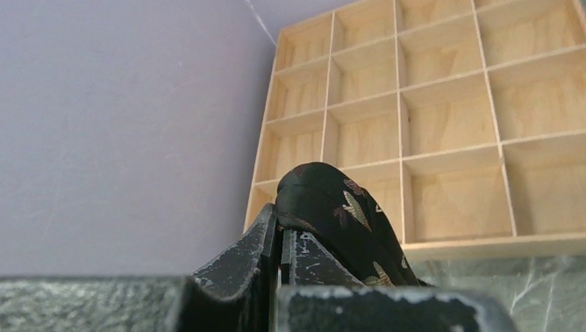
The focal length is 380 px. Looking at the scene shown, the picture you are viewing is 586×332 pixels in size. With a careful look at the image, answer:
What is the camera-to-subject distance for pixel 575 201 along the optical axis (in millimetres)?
388

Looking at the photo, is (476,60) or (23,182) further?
(476,60)

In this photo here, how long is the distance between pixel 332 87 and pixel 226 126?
17.8 cm

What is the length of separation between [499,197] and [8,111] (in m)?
0.51

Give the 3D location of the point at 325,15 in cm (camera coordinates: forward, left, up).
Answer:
(67.6, -5.9, 26.9)

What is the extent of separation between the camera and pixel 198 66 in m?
0.56

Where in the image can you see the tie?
(332, 211)

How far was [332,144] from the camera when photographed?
555 mm

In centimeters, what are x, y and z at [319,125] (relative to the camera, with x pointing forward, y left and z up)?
(58.5, -4.2, 6.3)

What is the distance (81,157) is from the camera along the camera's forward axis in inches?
15.47

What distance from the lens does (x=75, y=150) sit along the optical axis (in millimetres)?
388

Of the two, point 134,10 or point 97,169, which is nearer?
point 97,169

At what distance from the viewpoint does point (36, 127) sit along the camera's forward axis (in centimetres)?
36.0

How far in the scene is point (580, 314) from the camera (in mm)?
345

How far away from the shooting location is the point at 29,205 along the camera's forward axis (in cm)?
34.5

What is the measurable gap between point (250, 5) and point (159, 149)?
1.218 feet

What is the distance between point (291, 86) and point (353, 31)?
14.8cm

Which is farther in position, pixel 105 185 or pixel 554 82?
pixel 554 82
